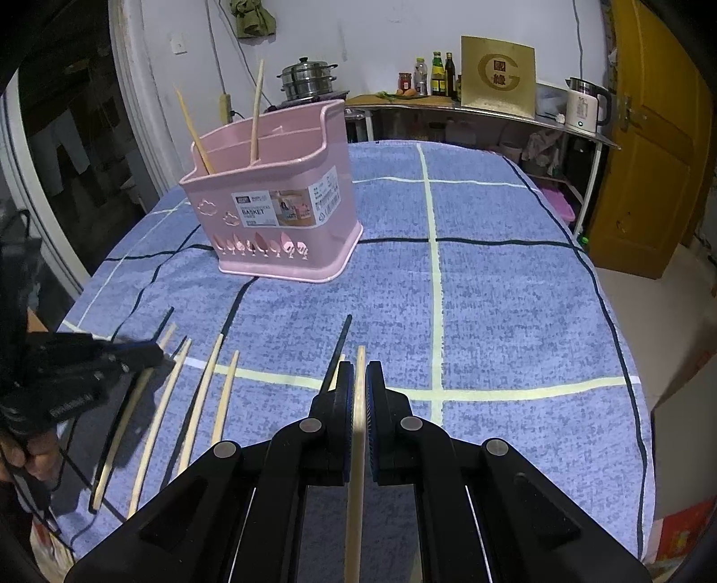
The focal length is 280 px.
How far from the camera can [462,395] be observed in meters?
0.153

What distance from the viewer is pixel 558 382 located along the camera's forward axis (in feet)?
0.466

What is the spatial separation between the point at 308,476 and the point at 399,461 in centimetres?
2.4

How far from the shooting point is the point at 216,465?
5.4 cm

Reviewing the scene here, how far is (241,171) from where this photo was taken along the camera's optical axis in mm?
175

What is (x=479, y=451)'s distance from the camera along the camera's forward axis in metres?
0.064

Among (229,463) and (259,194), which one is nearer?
(229,463)

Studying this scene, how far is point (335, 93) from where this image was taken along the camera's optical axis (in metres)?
1.022

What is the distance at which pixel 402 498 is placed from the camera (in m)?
0.118

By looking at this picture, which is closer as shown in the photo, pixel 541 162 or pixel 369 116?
pixel 369 116

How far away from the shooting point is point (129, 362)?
145 mm

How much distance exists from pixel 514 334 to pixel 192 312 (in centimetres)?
27.8

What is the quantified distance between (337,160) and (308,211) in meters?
0.054

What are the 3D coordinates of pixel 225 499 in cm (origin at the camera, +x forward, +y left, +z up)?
(4.6, 3.0, -4.6)

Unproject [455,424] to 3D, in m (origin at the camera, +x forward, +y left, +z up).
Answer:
(0.142, -0.058, -0.072)

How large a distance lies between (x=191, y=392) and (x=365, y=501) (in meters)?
0.148

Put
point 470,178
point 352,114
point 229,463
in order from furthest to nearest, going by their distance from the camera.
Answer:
point 352,114 → point 470,178 → point 229,463

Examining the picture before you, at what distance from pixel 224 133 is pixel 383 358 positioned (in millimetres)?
280

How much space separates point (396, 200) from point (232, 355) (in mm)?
255

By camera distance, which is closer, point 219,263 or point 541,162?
point 219,263

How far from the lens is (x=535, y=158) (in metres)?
1.045

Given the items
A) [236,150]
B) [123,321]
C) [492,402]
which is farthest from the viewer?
[123,321]

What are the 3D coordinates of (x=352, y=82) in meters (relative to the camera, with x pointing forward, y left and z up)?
(1.159, 0.020, 1.190)
